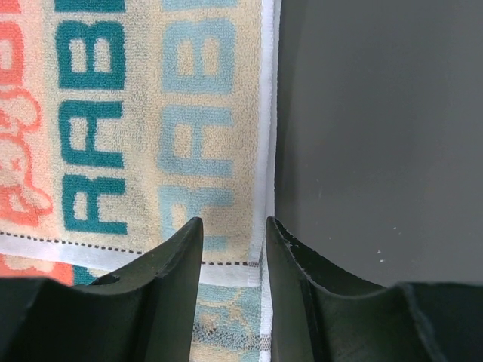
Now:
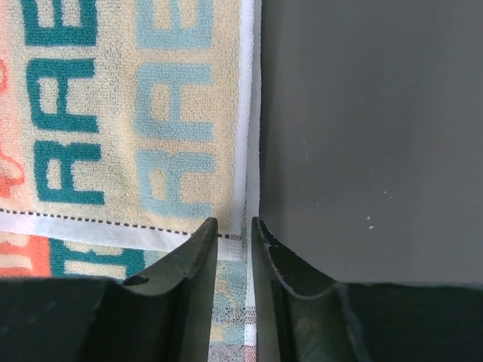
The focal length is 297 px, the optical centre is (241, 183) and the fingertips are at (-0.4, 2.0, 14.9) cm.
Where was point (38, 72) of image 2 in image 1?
[69, 113]
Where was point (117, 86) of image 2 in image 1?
[143, 126]
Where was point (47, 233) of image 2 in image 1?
[71, 260]
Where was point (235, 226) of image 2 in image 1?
[253, 253]
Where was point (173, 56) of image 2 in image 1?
[195, 99]
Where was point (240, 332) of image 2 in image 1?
[255, 358]
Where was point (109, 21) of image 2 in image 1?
[137, 67]
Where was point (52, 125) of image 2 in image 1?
[80, 160]
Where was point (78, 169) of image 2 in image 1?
[103, 202]
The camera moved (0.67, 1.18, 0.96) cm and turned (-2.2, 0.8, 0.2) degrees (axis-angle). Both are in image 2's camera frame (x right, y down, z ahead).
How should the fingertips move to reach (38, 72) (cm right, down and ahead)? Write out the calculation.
In image 1: (69, 113)
Lens distortion: small
With the camera's turn undone = (69, 113) rotated by (2.2, -0.8, -0.2) degrees = (61, 101)
Parallax in y = 101 − 72 = 29 px
Pixels from centre = 101 − 183 = -82 px
Depth = (focal length × move down − pixels from centre × move ahead) ÷ parallax = (297 × 1.18 − (-82) × 0.96) ÷ 29 = (350.46 − (-78.72)) ÷ 29 = 429.18 ÷ 29 = 14.8 cm
Right of the camera ≈ -10.3 cm
Down from the camera ≈ -5.6 cm
Offset = (right, down, depth) − fingertips = (-10.3, -5.6, 14.8) − (-0.4, 2.0, 14.9) = (-9.9, -7.6, -0.1) cm
Is that point where the fingertips would close? no
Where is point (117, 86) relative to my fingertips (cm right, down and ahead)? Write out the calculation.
In image 1: (143, 126)
Lens distortion: small
With the camera's turn undone = (143, 126) rotated by (2.2, -0.8, -0.2) degrees = (137, 114)
Parallax in y = 114 − 86 = 28 px
Pixels from centre = 114 − 183 = -69 px
Depth = (focal length × move down − pixels from centre × move ahead) ÷ parallax = (297 × 1.18 − (-69) × 0.96) ÷ 28 = (350.46 − (-66.24)) ÷ 28 = 416.7 ÷ 28 = 14.9 cm
Right of the camera = (x − centre x) × depth ÷ focal length = (117 − 241) × 14.9 ÷ 297 = -6.2 cm
Down from the camera = (y − centre y) × depth ÷ focal length = (86 − 183) × 14.9 ÷ 297 = -4.9 cm
Offset = (right, down, depth) − fingertips = (-6.2, -4.9, 14.9) − (-0.4, 2.0, 14.9) = (-5.8, -6.9, 0.0) cm
Is that point where the fingertips would close? no
